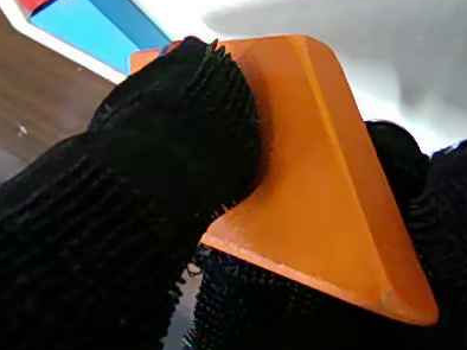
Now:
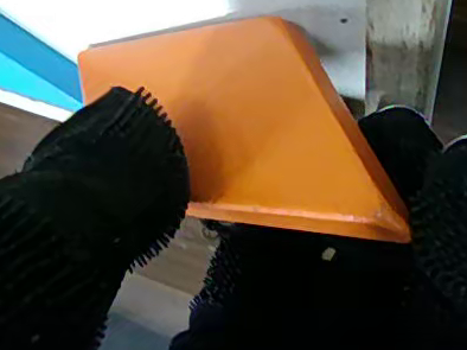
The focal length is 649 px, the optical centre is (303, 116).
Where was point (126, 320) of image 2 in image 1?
hidden
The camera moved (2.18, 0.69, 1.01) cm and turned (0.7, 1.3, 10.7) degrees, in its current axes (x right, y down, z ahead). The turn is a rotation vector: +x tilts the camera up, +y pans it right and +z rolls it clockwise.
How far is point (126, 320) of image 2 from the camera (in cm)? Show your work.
Same point in image 1: hidden, so can't triangulate
Depth ≈ 45.5 cm
